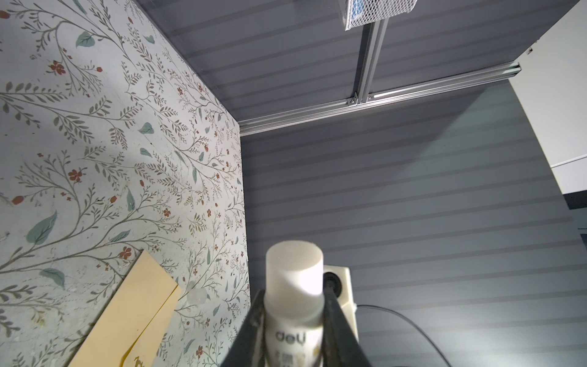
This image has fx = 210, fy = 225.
Question: Suppose a robot drags the envelope a little to the right. Relative to the image, is that away from the centre or toward the centre?
Answer: toward the centre

Question: With the gripper at the image centre, which of its sides is less likely to bump the envelope, right or left?
Answer: right

Question: To get the envelope sharp after focusing on the small translucent cap @ (294, 259), would the focus have to move closer in?
Answer: no

Question: First claim: the envelope is not nearer the camera than the small translucent cap @ (294, 259). Second claim: the small translucent cap @ (294, 259) is not nearer the camera than the envelope. Which is mistaken, the first claim or the second claim?
Answer: the second claim

